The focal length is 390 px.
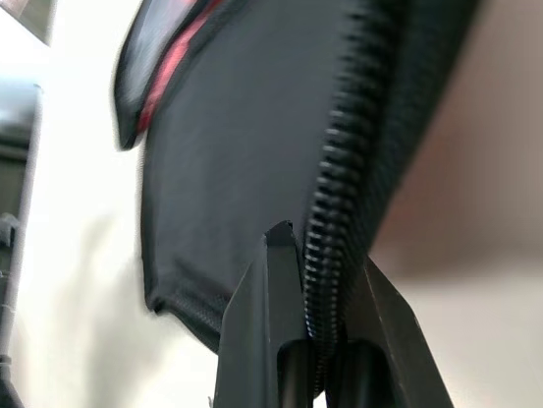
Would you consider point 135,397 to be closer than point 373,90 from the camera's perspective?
No

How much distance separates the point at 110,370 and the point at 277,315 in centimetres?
31.5

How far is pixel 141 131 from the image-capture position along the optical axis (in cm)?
27.2

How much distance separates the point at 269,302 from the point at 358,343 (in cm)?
1.6

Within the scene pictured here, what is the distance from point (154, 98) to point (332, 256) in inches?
8.81

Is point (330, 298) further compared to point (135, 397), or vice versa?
point (135, 397)

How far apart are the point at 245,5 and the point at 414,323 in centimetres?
16.6

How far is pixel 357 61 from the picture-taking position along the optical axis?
55mm

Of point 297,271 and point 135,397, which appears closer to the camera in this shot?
point 297,271

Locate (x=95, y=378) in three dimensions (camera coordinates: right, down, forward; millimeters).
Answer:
(-157, 155, 341)

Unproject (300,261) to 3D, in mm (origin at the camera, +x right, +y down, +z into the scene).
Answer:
(6, 11, 75)

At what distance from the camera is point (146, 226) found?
0.25m

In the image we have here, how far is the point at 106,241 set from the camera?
1.186 ft

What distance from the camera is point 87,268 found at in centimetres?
38.9

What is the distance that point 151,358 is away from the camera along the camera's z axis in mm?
274

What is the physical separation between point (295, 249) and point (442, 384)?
1.34 inches

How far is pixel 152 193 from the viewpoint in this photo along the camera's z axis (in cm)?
24.6

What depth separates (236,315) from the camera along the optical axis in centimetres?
6.7

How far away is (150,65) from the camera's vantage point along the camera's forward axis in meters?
0.26

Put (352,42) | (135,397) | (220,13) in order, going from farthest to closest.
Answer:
1. (135,397)
2. (220,13)
3. (352,42)

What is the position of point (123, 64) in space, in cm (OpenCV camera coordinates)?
(-11.6, -10.9, 29.6)

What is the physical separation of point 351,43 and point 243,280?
0.04 meters

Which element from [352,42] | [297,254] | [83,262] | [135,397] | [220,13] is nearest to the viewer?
[352,42]
